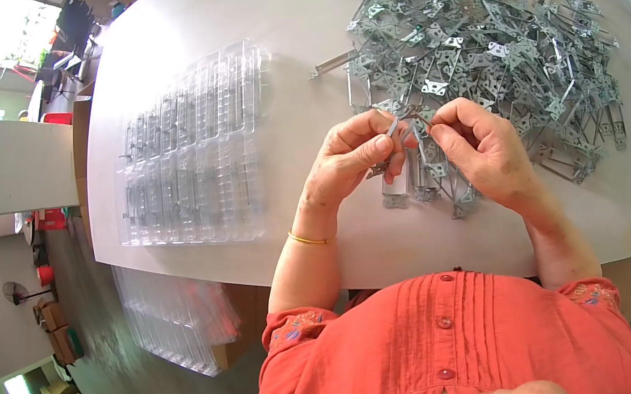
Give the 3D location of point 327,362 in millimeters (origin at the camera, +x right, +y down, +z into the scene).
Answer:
(7, 173, 250)

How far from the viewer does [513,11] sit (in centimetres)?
27.8

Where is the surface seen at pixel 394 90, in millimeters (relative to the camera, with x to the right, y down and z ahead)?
(103, -146, 341)

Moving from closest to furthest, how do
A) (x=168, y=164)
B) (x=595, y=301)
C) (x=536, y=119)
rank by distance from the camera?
(x=595, y=301) < (x=536, y=119) < (x=168, y=164)

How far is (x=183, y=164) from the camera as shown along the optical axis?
47.2 cm

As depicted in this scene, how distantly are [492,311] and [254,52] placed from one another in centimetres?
50.5

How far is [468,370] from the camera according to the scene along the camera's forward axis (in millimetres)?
174

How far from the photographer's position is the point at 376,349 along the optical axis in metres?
0.23

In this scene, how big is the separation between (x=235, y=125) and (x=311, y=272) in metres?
0.27

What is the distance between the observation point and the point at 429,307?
0.806ft

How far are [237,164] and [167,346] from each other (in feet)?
2.29

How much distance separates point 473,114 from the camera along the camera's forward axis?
8.56 inches

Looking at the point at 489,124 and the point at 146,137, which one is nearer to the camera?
the point at 489,124

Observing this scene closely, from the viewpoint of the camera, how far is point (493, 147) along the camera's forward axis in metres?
0.21

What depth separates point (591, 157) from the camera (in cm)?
24.1

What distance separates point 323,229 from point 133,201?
1.575 feet

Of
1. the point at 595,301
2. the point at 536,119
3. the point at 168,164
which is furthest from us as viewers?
the point at 168,164

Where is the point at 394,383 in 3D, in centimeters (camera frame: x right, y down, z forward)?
(6.3, 16.4, 19.2)

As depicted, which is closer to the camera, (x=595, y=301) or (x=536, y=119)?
(x=595, y=301)

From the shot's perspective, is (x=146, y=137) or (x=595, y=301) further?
(x=146, y=137)

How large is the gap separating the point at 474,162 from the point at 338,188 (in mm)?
149

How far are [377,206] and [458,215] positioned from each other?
0.397 ft

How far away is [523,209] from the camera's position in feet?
0.69
